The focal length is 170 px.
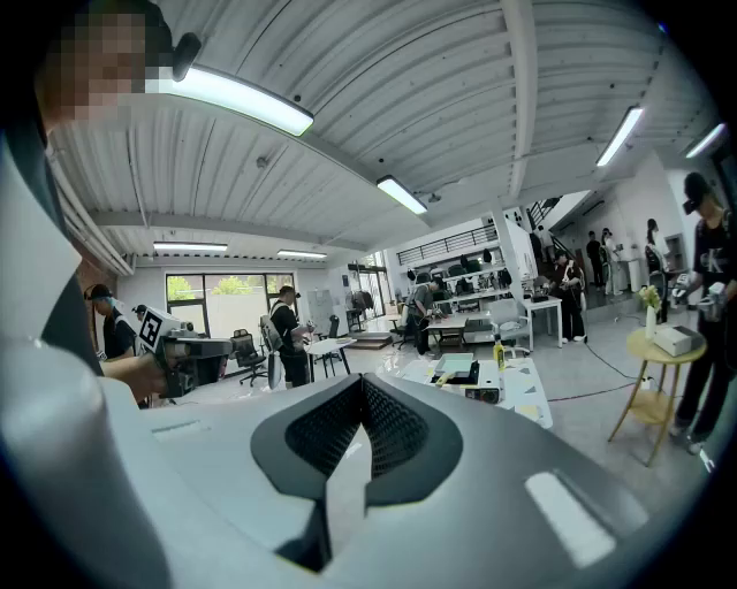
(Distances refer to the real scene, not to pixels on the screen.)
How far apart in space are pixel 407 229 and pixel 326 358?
3.83m

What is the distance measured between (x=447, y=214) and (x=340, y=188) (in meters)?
2.63

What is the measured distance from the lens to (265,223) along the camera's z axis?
271.6 centimetres

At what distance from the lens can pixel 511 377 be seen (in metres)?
0.67

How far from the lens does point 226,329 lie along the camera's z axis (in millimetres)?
3884

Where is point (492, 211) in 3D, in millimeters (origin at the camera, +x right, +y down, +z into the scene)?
(2565, -1685, 2948)

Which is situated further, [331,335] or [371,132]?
[331,335]

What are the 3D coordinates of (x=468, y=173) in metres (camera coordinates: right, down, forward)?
(1.537, -1.830, 2.140)

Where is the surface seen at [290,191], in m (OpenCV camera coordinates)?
(-1.025, -1.372, 2.059)

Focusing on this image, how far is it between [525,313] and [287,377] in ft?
12.67

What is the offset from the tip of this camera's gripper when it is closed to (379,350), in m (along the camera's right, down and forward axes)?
(0.311, 1.347, 4.054)

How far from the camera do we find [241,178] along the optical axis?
154.9 centimetres

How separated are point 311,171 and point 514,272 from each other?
3.64 metres

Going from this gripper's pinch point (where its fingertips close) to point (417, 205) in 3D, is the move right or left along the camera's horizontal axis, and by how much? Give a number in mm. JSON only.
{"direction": "right", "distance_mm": 735}

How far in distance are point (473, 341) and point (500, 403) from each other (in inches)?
110.45

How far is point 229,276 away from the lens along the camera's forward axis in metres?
4.12

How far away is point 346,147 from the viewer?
152.7cm

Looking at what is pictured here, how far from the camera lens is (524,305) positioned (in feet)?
7.55

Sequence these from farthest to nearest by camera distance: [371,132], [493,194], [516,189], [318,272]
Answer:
[318,272] → [493,194] → [516,189] → [371,132]

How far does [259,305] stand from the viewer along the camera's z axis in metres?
4.67

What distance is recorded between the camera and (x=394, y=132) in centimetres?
139.4

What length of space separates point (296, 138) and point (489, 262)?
11.005ft

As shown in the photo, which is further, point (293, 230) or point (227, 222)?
point (293, 230)

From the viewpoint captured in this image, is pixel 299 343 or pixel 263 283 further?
pixel 263 283

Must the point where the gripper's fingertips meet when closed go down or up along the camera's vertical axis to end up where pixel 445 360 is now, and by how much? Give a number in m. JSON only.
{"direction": "down", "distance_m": 0.307}

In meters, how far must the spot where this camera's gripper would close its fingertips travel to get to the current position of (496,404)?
0.79

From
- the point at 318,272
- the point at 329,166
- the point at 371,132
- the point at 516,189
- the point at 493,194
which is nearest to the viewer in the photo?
the point at 371,132
